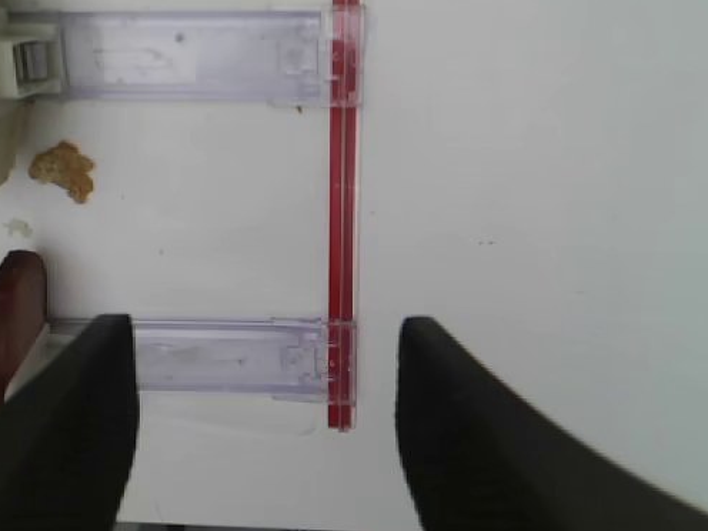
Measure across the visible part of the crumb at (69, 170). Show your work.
Real span ~ 2.5 cm
Endpoints: (39, 154), (93, 183)
Span in pixels = sqrt((93 - 39)**2 + (183 - 154)**2) = 61 px
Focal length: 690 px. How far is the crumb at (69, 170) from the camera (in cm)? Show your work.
Distance = focal length * real span / span in pixels = 690 * 2.5 / 61 = 28.3 cm
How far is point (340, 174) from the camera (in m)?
0.280
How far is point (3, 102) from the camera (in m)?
0.241
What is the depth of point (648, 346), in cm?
29.2
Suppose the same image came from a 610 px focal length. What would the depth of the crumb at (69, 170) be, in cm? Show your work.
Distance = focal length * real span / span in pixels = 610 * 2.5 / 61 = 25.0 cm
